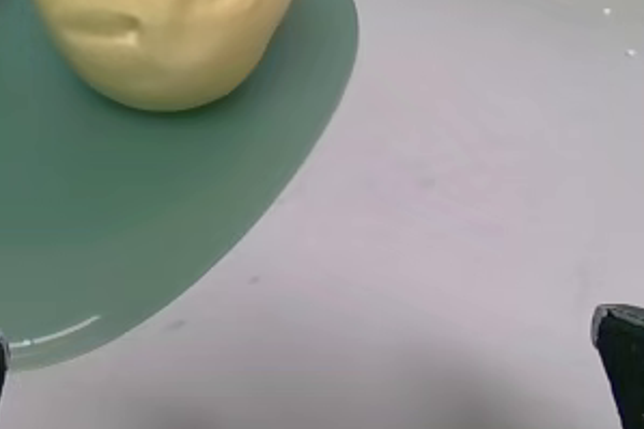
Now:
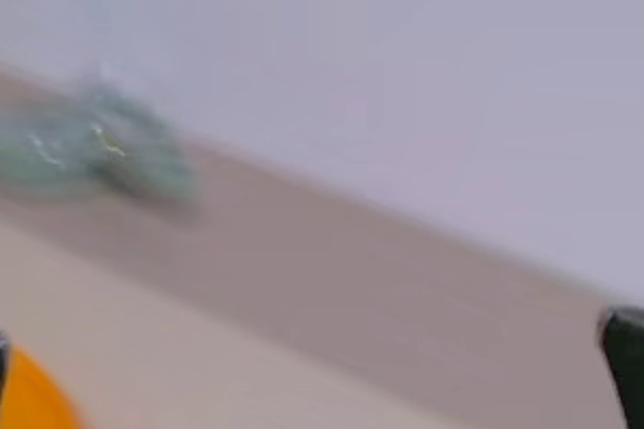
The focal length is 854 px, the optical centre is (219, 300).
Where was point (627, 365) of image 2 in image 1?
on the gripper
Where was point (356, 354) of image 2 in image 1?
out of view
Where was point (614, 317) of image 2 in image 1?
on the gripper
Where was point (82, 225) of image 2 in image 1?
out of view
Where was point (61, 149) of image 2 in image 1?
out of view
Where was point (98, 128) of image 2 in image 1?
out of view
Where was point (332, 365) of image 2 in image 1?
out of view
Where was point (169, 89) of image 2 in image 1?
out of view
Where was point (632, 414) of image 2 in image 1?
on the gripper
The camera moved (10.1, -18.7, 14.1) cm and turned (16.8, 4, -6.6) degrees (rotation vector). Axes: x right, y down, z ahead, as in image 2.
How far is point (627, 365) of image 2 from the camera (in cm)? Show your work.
Same point in image 1: it moves with the camera, so can't triangulate
Depth ≈ 9.5 cm
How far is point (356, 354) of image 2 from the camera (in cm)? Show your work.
Same point in image 1: out of view, so can't triangulate
Depth ≈ 42.9 cm
